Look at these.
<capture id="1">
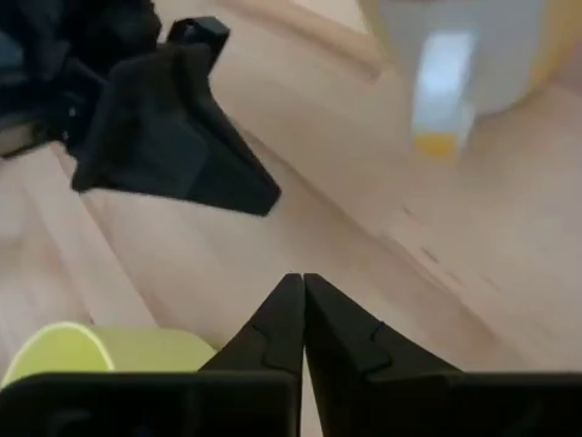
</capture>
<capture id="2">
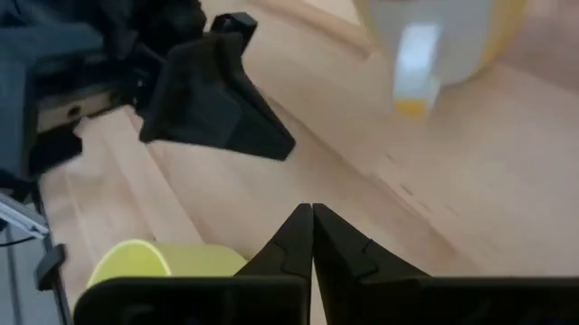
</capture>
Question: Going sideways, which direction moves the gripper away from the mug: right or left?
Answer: left

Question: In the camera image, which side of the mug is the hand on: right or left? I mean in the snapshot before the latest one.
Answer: left

